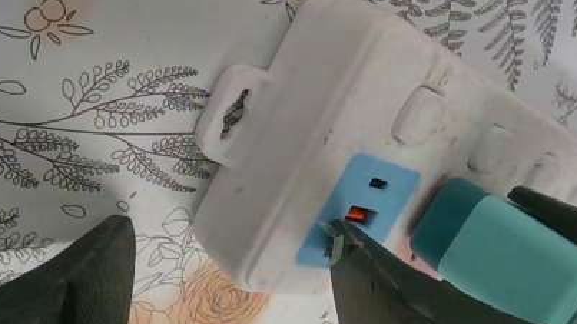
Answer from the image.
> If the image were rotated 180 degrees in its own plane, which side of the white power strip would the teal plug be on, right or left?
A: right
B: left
B
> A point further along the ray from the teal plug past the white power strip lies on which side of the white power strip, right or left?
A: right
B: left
B
